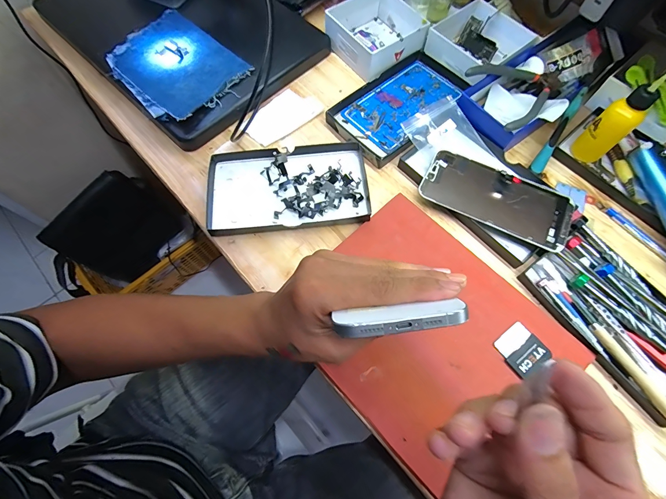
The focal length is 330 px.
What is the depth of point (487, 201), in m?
0.360
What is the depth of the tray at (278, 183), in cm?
37.5
